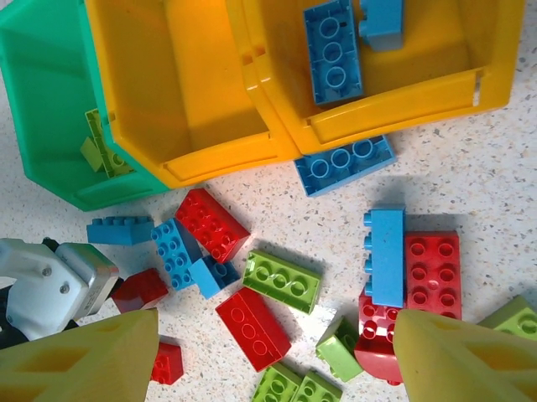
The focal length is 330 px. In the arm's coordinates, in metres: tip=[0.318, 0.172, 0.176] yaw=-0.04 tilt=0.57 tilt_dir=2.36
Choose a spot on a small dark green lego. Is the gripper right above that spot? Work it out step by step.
Small dark green lego: at (515, 318)
Going straight down, the gripper lands at: (363, 239)
Gap right in the image ≈ 0.088 m
Gap up in the image ≈ -0.043 m
Image right, in the arm's axes = (cos(yaw), sin(yaw)) = (cos(-0.04), sin(-0.04)) = (0.999, -0.040)
Image up, in the arm's axes = (-sin(yaw), cos(yaw)) = (0.040, 0.999)
Move = gap right * image right + gap up * image up = 0.088 * (0.999, -0.040) + (-0.043) * (0.040, 0.999) = (0.086, -0.046) m
Goal = tip + move = (0.318, 0.172) + (0.086, -0.046) = (0.404, 0.126) m
Distance to move = sqrt(0.086^2 + (-0.046)^2) = 0.098 m
Lined up (within 0.02 m)? 0.098 >= 0.02, so no
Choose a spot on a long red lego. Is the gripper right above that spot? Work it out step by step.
Long red lego: at (252, 324)
Going straight down, the gripper lands at: (363, 239)
Gap right in the image ≈ -0.089 m
Gap up in the image ≈ -0.079 m
Image right, in the arm's axes = (cos(yaw), sin(yaw)) = (cos(-0.04), sin(-0.04)) = (0.999, -0.040)
Image up, in the arm's axes = (-sin(yaw), cos(yaw)) = (0.040, 0.999)
Move = gap right * image right + gap up * image up = -0.089 * (0.999, -0.040) + (-0.079) * (0.040, 0.999) = (-0.092, -0.075) m
Goal = tip + move = (0.318, 0.172) + (-0.092, -0.075) = (0.226, 0.097) m
Distance to move = sqrt((-0.092)^2 + (-0.075)^2) = 0.119 m
Lined up (within 0.02 m)? 0.119 >= 0.02, so no
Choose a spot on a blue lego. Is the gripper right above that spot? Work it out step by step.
Blue lego: at (331, 33)
Going straight down, the gripper lands at: (363, 239)
Gap right in the image ≈ -0.022 m
Gap up in the image ≈ 0.137 m
Image right, in the arm's axes = (cos(yaw), sin(yaw)) = (cos(-0.04), sin(-0.04)) = (0.999, -0.040)
Image up, in the arm's axes = (-sin(yaw), cos(yaw)) = (0.040, 0.999)
Move = gap right * image right + gap up * image up = -0.022 * (0.999, -0.040) + 0.137 * (0.040, 0.999) = (-0.016, 0.138) m
Goal = tip + move = (0.318, 0.172) + (-0.016, 0.138) = (0.302, 0.310) m
Distance to move = sqrt((-0.016)^2 + 0.138^2) = 0.139 m
Lined up (within 0.02 m)? 0.139 >= 0.02, so no
